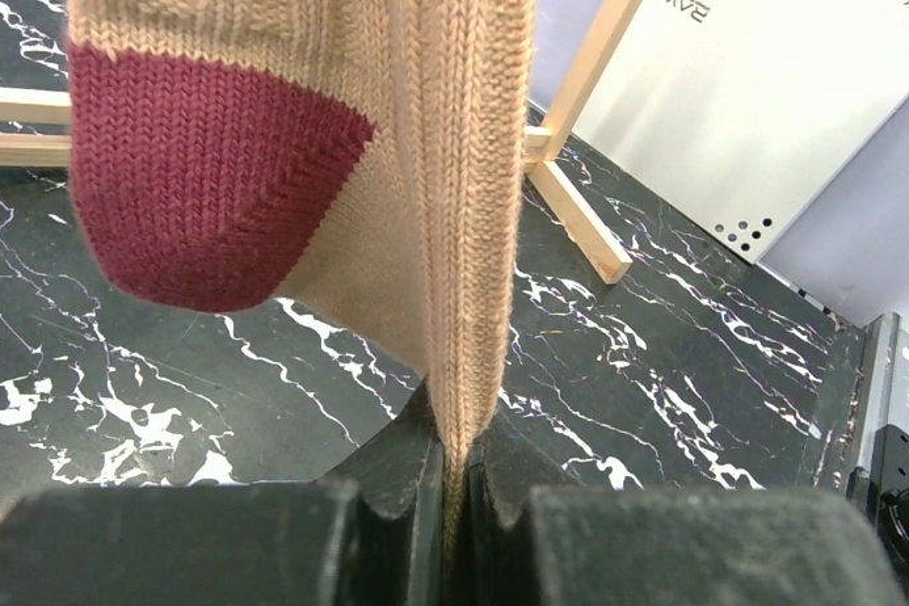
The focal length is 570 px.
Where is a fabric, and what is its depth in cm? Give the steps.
Position in the image: (297, 127)
Edges: (101, 267), (512, 267)
Apparent size = 512 - 101 = 411 px
Physical size ~ 6.6 cm
Distance = focal length * physical size / apparent size = 570 * 6.6 / 411 = 9.2 cm
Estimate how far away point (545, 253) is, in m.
0.437
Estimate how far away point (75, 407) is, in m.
0.240
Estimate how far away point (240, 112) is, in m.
0.085
